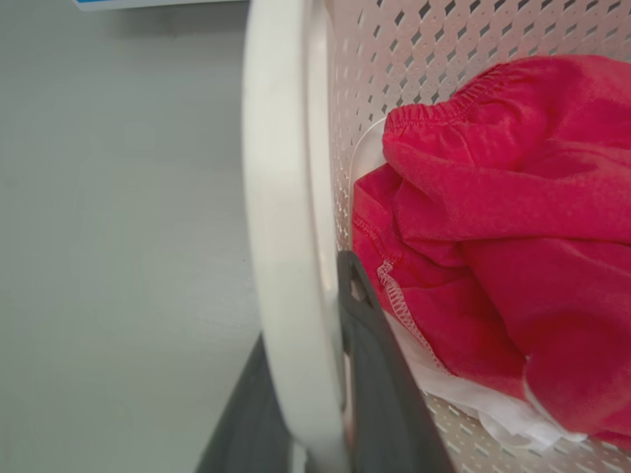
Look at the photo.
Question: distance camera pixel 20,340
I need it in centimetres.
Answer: Estimated at 20.6 centimetres.

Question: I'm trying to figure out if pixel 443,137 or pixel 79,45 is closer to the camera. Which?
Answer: I'd say pixel 443,137.

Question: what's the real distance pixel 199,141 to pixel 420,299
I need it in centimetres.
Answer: Around 17.9 centimetres, point to point.

